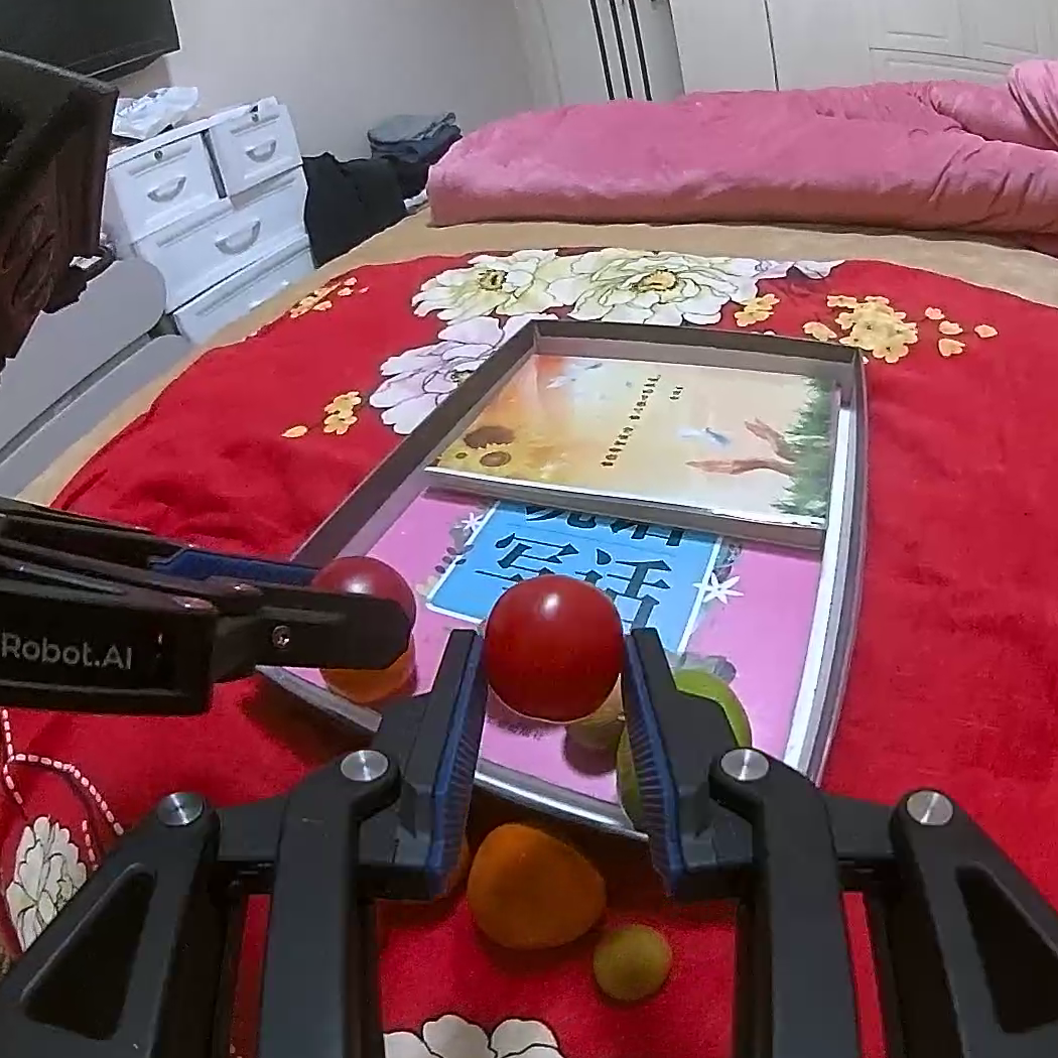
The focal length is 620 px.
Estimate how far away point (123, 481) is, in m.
0.395
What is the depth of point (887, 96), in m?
0.856
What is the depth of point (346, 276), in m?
0.673
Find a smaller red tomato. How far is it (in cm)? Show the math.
Pixel: (555, 639)
Endpoints: (542, 720), (564, 577)
Apparent span = √((564 - 542)² + (720 - 577)²) = 145 px
Physical span ≈ 2.8 cm
Depth = focal length × physical span / apparent span = 620 × 2.8 / 145 = 12.0 cm
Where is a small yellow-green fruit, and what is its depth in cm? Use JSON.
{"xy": [634, 957], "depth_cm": 13.5}
